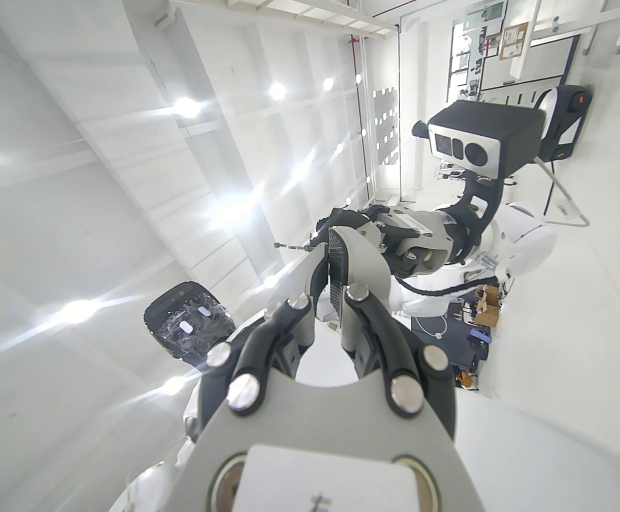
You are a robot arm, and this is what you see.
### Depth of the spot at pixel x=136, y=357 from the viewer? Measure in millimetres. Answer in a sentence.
Seen from the camera, the spot at pixel x=136, y=357 lies at a depth of 2949 millimetres.

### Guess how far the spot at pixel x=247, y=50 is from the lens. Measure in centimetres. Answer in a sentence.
The range from the camera to the spot at pixel x=247, y=50 is 349.1 centimetres.

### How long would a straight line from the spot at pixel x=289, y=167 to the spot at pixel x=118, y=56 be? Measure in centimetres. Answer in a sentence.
In the real scene, the spot at pixel x=289, y=167 and the spot at pixel x=118, y=56 are separated by 282.3 centimetres, point to point.

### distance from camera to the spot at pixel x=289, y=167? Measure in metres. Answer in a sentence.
The estimated depth of the spot at pixel x=289, y=167 from the camera is 4.560 metres.

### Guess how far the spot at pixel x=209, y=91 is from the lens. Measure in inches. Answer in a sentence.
The spot at pixel x=209, y=91 is at a depth of 113.7 inches.

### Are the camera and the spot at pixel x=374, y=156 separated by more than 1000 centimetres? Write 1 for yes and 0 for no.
0

